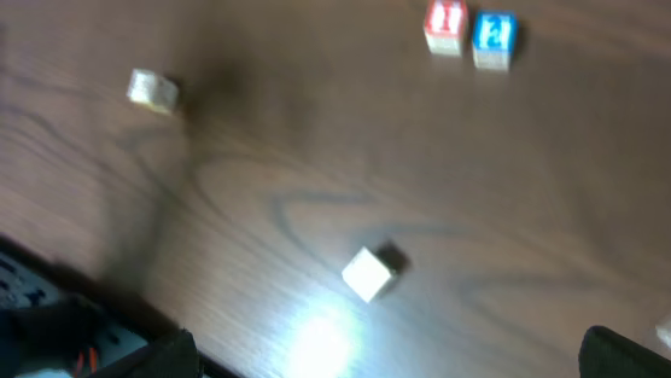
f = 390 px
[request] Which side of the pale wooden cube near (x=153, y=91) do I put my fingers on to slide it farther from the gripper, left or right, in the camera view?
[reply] right
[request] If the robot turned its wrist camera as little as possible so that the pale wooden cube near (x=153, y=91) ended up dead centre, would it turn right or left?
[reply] left
